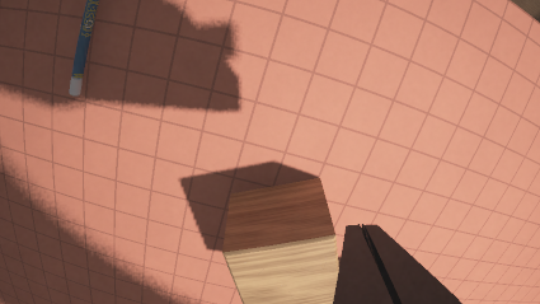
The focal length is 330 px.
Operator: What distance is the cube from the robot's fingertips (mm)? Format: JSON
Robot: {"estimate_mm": 55}
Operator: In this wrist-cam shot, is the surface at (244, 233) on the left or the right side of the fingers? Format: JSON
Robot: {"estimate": "left"}
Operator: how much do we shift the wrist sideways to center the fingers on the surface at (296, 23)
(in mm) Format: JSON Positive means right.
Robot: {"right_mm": -18}
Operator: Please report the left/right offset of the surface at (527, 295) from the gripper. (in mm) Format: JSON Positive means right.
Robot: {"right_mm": 269}
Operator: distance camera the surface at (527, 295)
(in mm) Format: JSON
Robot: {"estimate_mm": 282}
